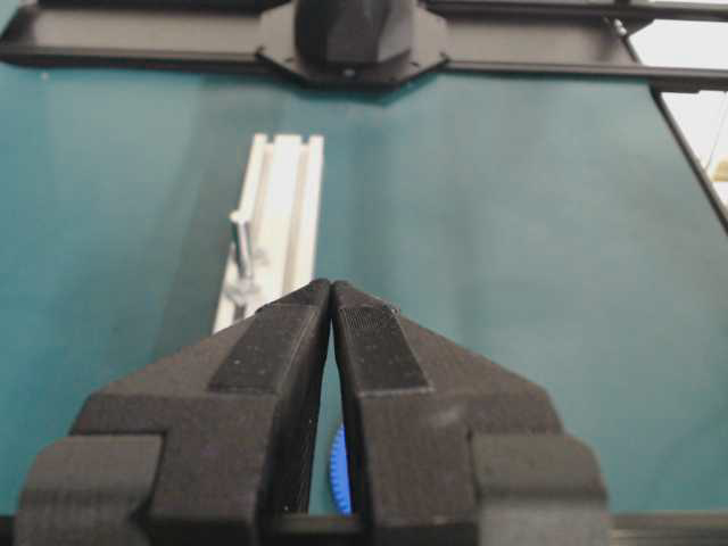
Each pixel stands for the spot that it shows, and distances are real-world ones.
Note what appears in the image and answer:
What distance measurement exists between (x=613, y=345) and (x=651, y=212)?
0.18m

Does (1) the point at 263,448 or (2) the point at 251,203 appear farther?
(2) the point at 251,203

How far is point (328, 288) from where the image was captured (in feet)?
0.51

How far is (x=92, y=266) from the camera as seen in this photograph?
535 millimetres

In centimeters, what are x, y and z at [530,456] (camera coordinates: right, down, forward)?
(2.2, 2.3, 8.7)

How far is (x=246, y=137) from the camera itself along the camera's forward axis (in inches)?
26.14

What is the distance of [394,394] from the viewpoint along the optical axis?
3.77 inches

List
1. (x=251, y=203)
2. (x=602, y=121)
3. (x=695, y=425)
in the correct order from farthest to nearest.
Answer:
(x=602, y=121)
(x=251, y=203)
(x=695, y=425)

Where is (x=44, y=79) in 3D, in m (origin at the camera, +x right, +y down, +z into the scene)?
(-0.312, -0.193, 0.736)

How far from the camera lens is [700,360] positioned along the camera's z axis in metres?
0.49

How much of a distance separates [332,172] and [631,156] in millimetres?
285

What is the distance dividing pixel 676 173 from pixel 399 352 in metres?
0.63

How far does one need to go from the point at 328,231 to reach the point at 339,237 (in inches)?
0.44

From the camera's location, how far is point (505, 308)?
20.65 inches

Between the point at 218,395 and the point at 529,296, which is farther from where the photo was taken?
the point at 529,296

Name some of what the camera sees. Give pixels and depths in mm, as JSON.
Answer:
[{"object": "rail", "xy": [284, 193], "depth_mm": 566}]

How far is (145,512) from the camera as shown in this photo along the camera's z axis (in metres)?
0.08

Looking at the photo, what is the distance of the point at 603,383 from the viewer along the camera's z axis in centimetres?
46.9
